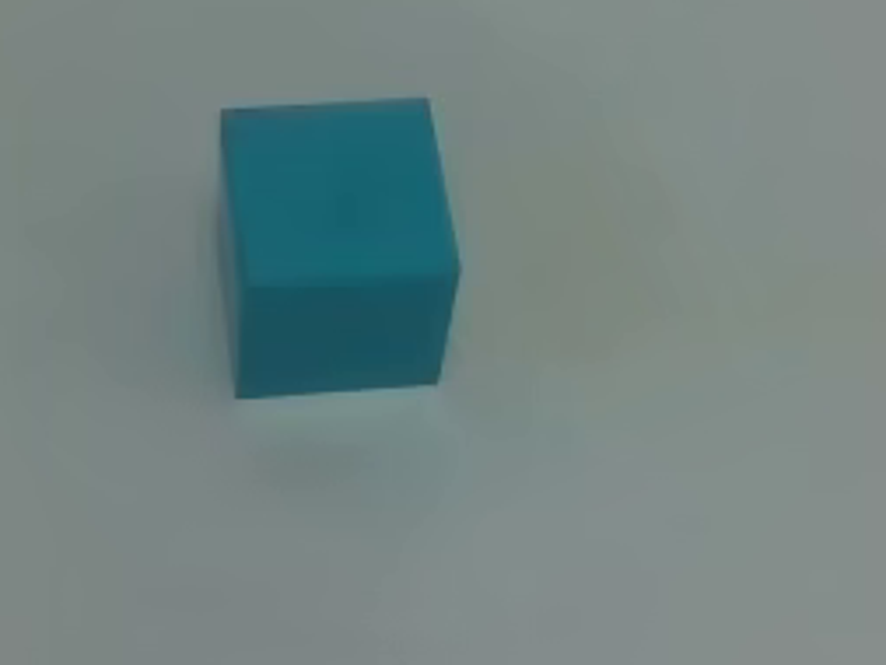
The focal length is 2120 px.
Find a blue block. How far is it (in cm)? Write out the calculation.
Pixel: (341, 267)
Endpoints: (329, 106), (350, 389)
Size in pixels = sqrt((350 - 329)**2 + (389 - 106)**2) = 284 px
True size ~ 5.3 cm
Depth = focal length * true size / size in pixels = 2120 * 5.3 / 284 = 39.6 cm
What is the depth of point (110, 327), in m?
0.41
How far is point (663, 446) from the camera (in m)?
0.40
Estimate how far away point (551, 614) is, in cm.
38.0
